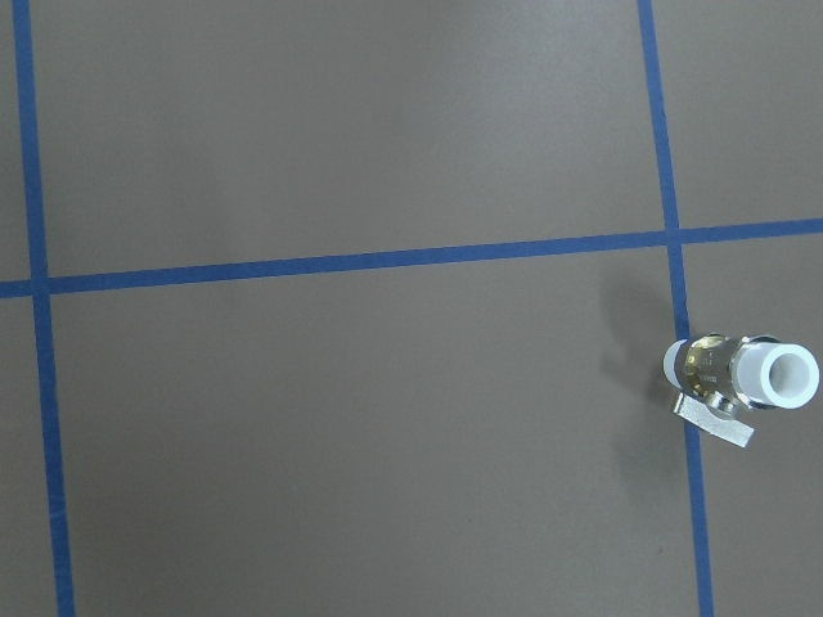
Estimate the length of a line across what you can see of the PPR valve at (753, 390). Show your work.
True size: about 8.1 cm
Edge pixels: (676, 387), (814, 394)
Apparent size = sqrt((814 - 676)^2 + (394 - 387)^2) = 138 px
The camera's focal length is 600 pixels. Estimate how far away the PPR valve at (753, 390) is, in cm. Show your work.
Depth = focal length * true size / apparent size = 600 * 8.1 / 138 = 35.2 cm
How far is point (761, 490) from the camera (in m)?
0.397
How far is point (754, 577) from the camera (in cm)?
39.5
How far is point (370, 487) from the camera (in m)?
0.374
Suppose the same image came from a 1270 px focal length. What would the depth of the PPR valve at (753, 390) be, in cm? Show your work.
Depth = focal length * true size / apparent size = 1270 * 8.1 / 138 = 74.5 cm
